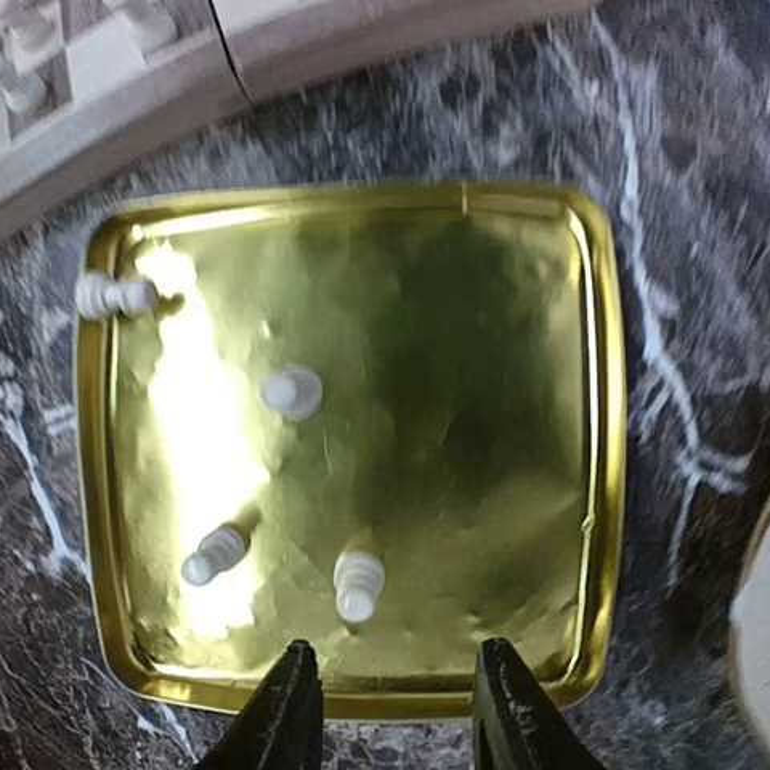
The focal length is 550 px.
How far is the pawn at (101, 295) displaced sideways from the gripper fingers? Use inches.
3.8 inches left
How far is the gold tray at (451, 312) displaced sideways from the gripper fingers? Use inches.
0.7 inches right
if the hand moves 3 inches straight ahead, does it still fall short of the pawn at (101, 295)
yes
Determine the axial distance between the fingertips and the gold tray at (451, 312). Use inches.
4.1 inches
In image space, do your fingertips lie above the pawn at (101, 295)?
no
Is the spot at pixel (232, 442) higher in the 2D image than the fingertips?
yes
